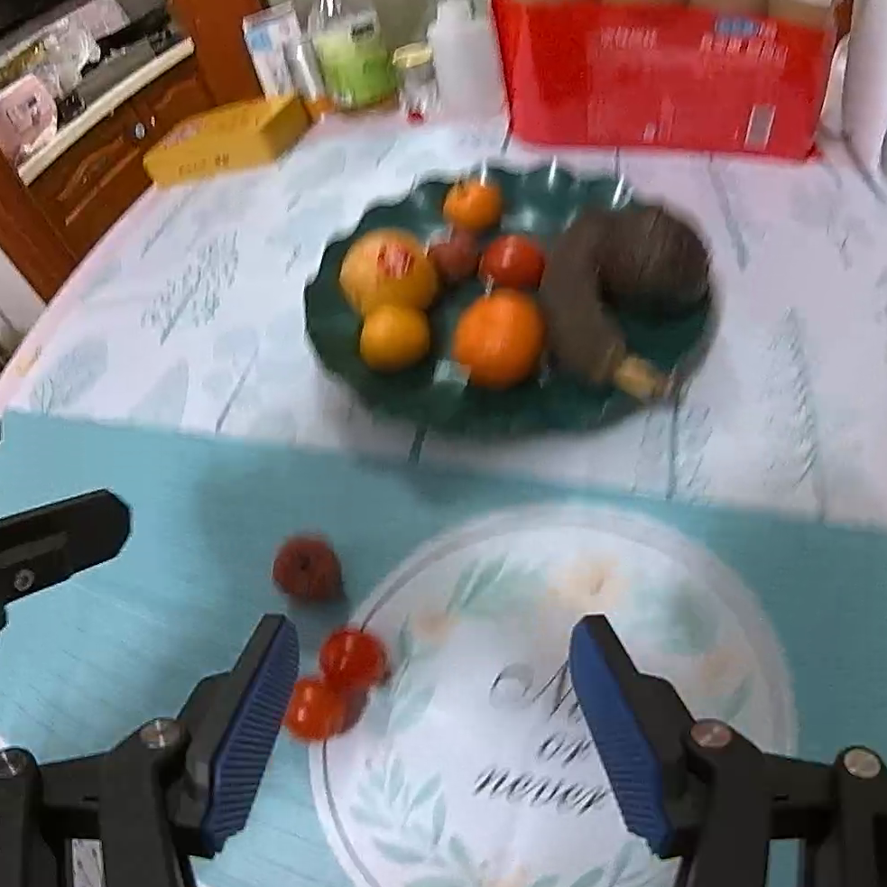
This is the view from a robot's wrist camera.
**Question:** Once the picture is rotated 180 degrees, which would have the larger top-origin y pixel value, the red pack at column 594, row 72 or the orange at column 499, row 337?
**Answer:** the red pack

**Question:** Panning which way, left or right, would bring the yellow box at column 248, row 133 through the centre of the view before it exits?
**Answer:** left

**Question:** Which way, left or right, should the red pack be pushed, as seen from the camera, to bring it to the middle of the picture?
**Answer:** left

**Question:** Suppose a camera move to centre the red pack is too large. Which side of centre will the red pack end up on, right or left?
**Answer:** left

